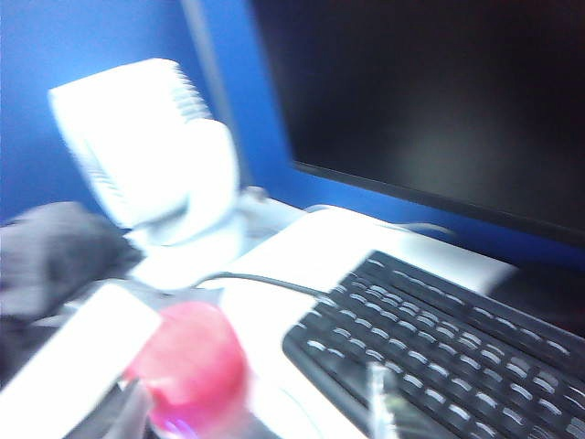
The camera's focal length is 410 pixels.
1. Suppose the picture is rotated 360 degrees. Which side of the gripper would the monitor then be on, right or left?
right
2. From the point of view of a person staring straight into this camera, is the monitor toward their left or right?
left
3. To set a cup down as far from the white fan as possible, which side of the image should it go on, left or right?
right
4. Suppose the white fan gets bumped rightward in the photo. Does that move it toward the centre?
yes
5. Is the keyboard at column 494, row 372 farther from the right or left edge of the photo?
left
